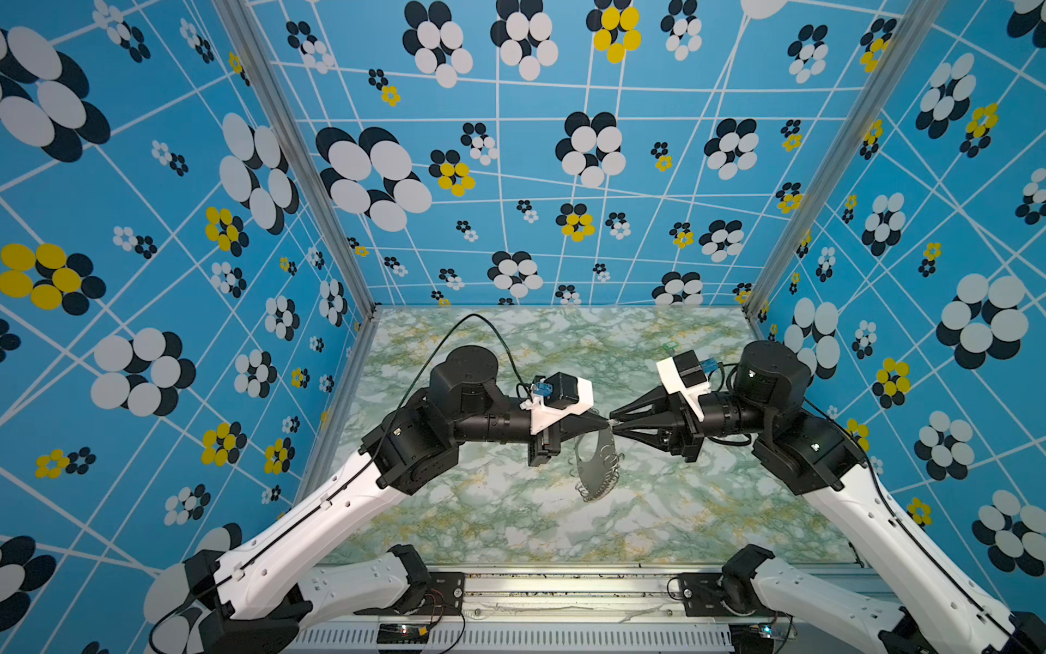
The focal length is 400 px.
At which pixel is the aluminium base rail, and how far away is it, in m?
(625, 613), 0.733 m
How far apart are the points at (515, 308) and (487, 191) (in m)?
0.375
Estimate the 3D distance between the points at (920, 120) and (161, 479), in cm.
138.1
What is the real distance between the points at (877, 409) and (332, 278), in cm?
129.0
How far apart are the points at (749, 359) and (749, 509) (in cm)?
55.2
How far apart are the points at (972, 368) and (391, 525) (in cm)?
106.9
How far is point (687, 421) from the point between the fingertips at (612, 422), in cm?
9.4
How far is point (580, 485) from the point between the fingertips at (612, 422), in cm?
17.9
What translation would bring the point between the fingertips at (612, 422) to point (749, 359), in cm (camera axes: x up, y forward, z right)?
8.6, -7.2, 14.4
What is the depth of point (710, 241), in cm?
108.5
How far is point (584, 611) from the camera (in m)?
0.736
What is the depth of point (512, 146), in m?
0.901
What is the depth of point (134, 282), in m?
0.546
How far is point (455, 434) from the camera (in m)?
0.470
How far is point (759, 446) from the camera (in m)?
0.478
